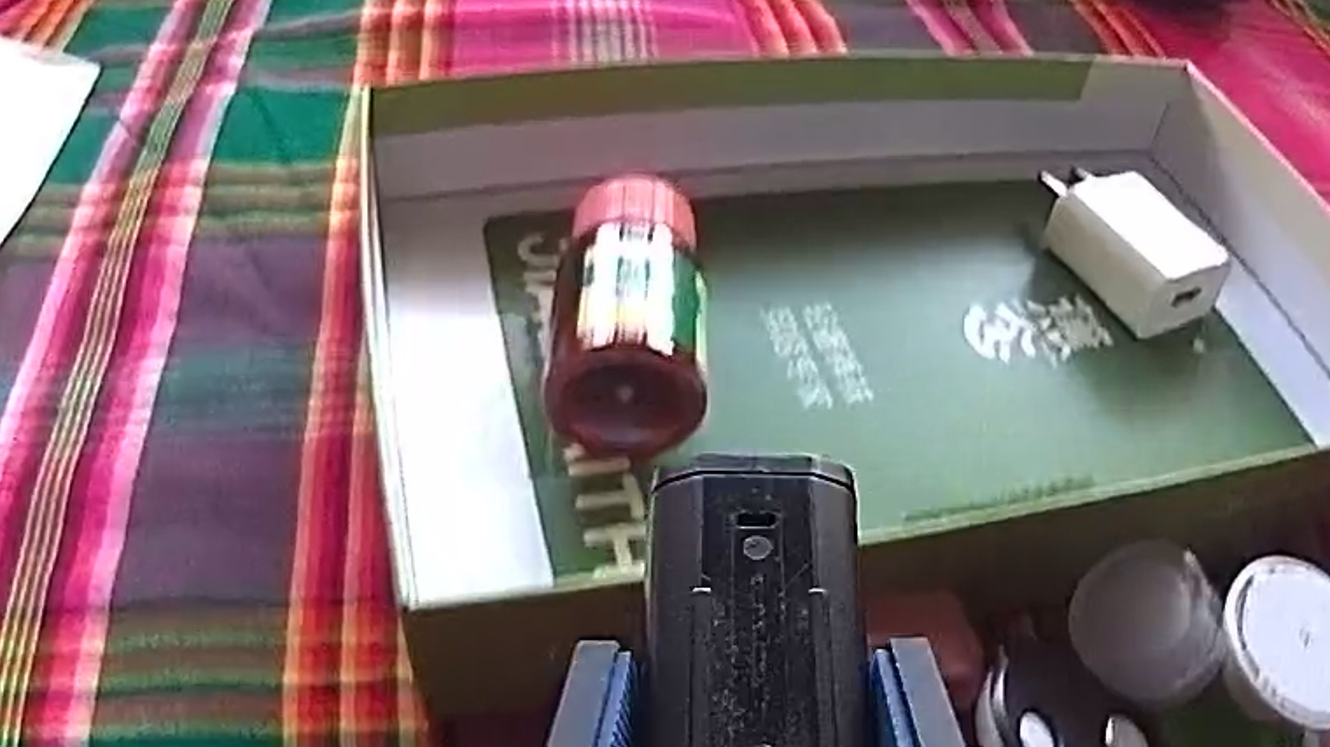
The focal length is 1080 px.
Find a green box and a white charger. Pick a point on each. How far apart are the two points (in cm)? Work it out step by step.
Green box: at (896, 331), depth: about 25.3 cm
White charger: at (1119, 228), depth: about 26.1 cm
Difference across the image: about 6.6 cm
Depth difference = 26.1 - 25.3 = 0.8 cm
Distance = sqrt(difference across the image^2 + depth difference^2) = sqrt(6.6^2 + 0.8^2) = 6.6 cm
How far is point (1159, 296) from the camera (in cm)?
25.4
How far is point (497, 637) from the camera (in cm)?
15.6
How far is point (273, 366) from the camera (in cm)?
22.2
